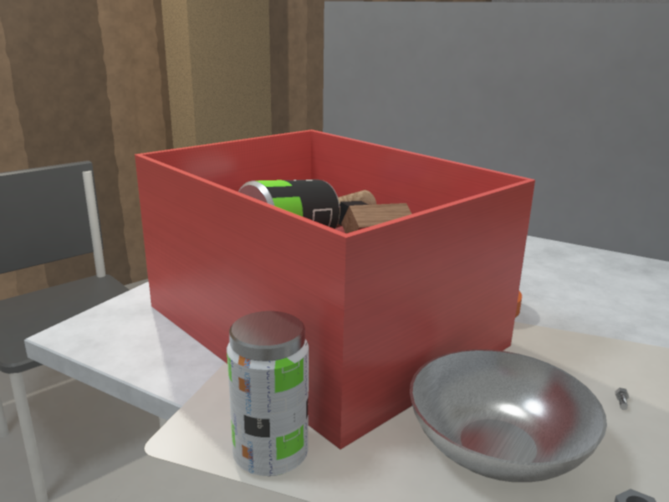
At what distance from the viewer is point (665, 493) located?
1.737 feet

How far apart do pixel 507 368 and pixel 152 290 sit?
487 millimetres

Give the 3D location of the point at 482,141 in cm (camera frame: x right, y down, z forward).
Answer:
(28.7, -21.1, 114.2)

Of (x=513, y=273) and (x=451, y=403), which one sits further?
(x=513, y=273)

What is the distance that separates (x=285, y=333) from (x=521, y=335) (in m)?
0.406

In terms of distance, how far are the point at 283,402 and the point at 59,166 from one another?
1.577m

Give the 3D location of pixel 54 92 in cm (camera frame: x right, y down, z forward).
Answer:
(-119.5, -67.7, 252.6)

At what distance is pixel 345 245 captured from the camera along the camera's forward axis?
0.496m

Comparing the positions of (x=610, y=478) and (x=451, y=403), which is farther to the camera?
(x=451, y=403)

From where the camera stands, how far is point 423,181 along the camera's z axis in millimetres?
799

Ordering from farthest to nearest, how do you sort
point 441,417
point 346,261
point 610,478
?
point 441,417 → point 610,478 → point 346,261

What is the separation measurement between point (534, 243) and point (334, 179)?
433 mm

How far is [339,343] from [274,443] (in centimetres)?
10.3

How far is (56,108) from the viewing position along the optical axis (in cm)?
254.8

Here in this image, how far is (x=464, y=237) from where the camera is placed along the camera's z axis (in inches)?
24.23

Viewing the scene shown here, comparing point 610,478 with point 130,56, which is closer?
point 610,478

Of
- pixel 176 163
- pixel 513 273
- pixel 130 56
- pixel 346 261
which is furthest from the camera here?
pixel 130 56

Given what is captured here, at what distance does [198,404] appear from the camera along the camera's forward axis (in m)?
0.637

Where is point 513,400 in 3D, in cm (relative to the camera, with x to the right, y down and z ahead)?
(19.0, 15.9, 63.0)

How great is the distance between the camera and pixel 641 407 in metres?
0.646

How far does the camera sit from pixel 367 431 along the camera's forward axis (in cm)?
59.7

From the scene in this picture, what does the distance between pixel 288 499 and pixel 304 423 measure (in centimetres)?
128.9

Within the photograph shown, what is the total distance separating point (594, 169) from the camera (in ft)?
3.466
